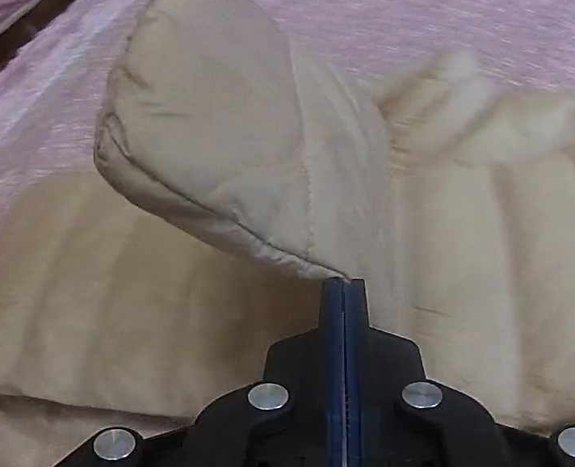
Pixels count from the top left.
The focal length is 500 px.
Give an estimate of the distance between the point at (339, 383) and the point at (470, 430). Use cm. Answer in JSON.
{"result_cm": 2.5}
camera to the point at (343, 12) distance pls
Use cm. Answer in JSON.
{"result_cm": 49.6}
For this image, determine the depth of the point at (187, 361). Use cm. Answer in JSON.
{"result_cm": 22.4}
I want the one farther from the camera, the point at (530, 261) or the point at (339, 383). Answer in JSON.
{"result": "point at (530, 261)"}
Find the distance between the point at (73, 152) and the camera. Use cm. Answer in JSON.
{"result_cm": 44.2}
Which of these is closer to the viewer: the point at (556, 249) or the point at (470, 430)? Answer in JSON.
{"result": "point at (470, 430)"}
